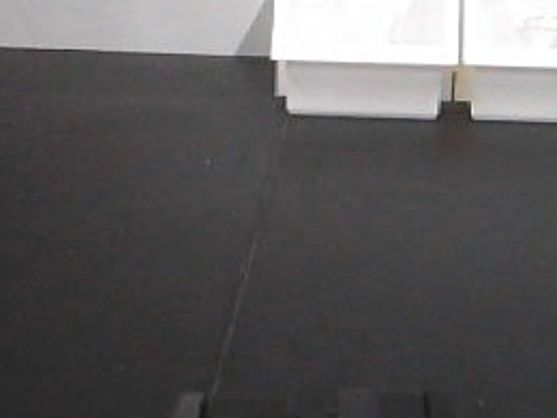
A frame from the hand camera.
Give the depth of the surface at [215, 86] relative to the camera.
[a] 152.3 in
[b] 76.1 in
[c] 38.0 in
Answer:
[c]
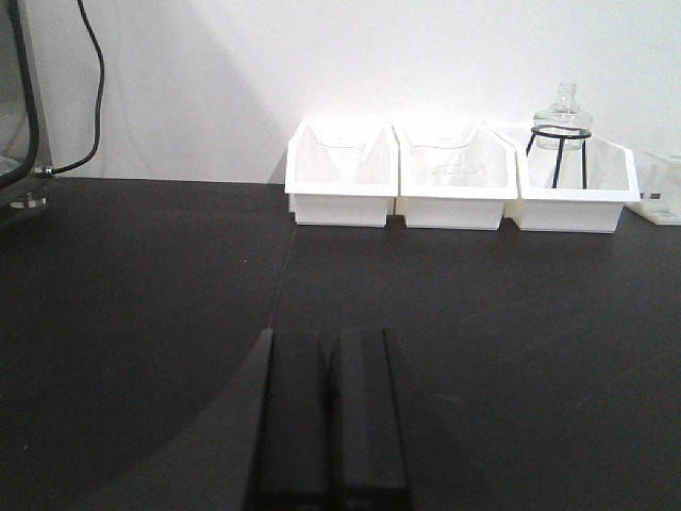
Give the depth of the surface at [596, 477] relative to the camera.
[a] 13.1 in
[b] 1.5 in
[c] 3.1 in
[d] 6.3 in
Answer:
[a]
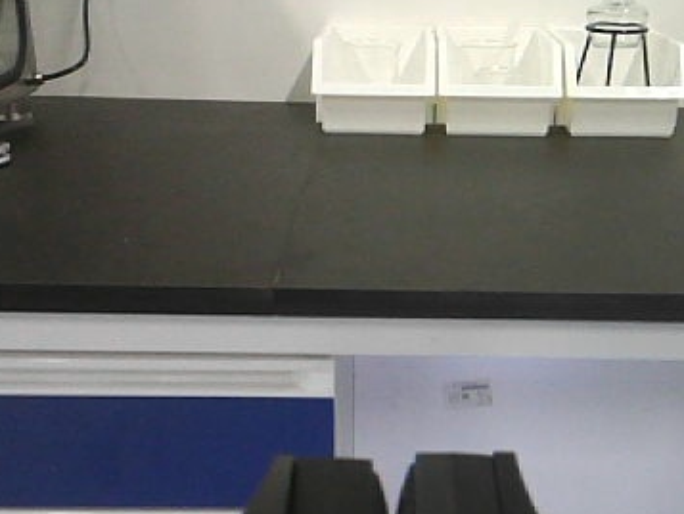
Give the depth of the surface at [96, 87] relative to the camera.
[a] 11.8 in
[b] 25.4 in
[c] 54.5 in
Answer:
[c]
